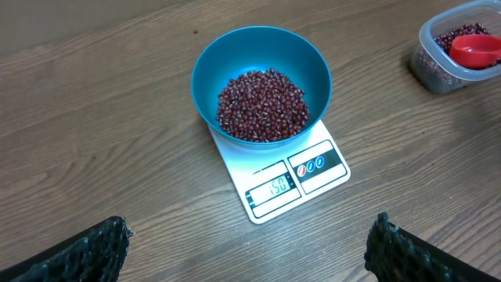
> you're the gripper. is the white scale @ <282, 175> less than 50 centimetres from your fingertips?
yes
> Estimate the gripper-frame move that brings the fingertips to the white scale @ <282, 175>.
The gripper should go 4.2 centimetres right, 12.1 centimetres down and 21.8 centimetres forward.
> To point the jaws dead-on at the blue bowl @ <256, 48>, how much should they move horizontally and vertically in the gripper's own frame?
Aligning the claw with the blue bowl @ <256, 48> in the gripper's frame takes 0.6 centimetres right and 3.3 centimetres up.
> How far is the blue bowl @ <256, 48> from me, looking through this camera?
Close to 35.7 centimetres.
